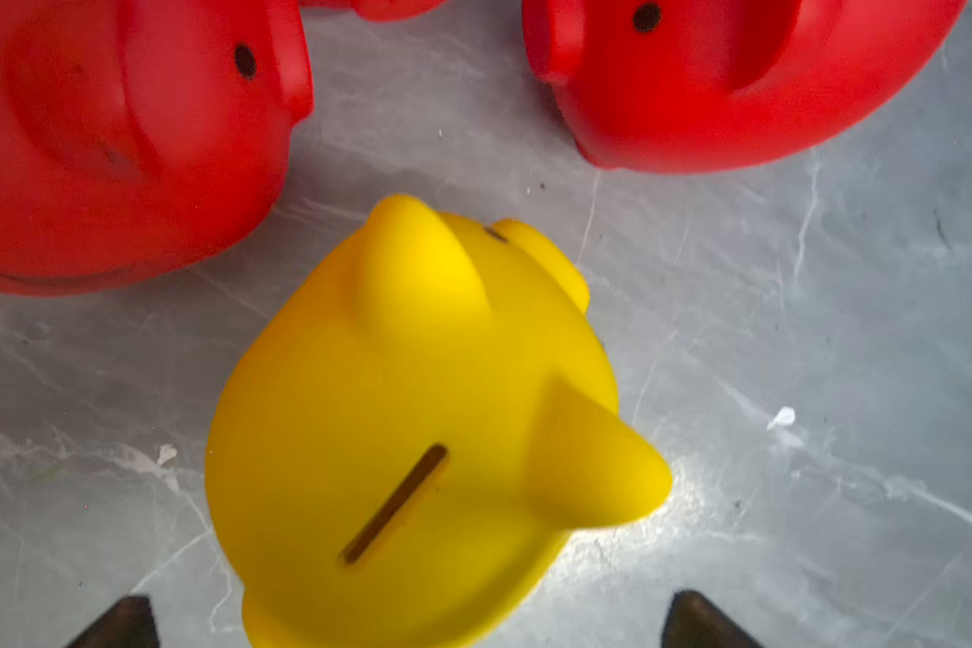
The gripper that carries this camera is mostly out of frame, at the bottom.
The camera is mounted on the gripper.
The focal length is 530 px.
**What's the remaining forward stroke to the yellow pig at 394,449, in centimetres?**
about 2.3 cm

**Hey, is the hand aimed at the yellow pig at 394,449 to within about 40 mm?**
yes

